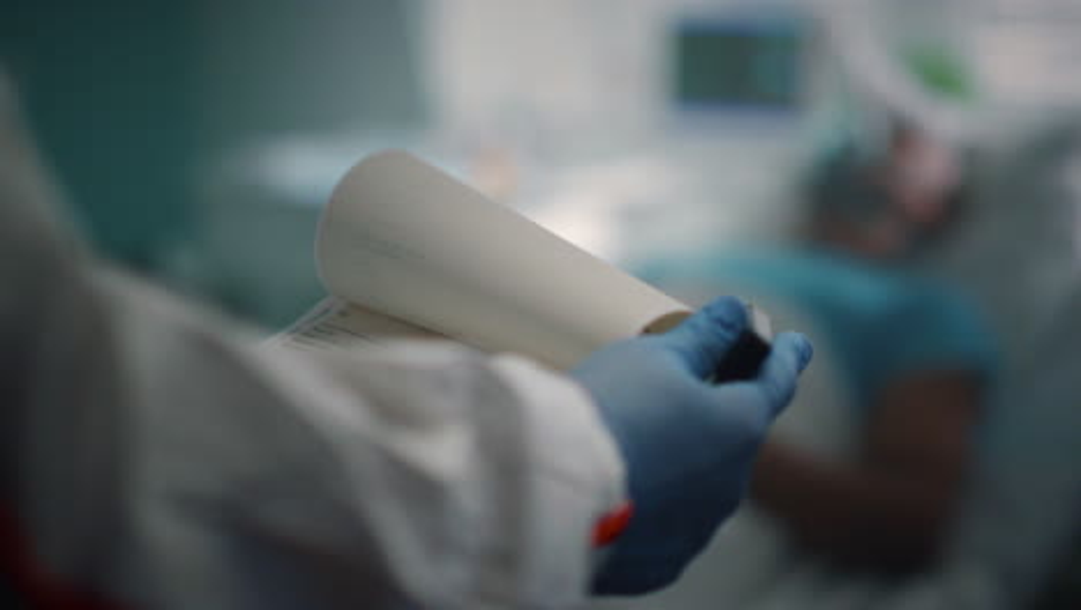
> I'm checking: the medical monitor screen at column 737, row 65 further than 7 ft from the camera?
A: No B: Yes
B
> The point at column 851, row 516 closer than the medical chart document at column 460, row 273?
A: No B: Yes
A
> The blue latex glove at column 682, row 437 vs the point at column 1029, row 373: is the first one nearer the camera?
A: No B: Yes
B
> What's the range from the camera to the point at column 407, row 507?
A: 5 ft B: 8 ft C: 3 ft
C
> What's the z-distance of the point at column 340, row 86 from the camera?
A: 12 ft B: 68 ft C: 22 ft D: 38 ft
A
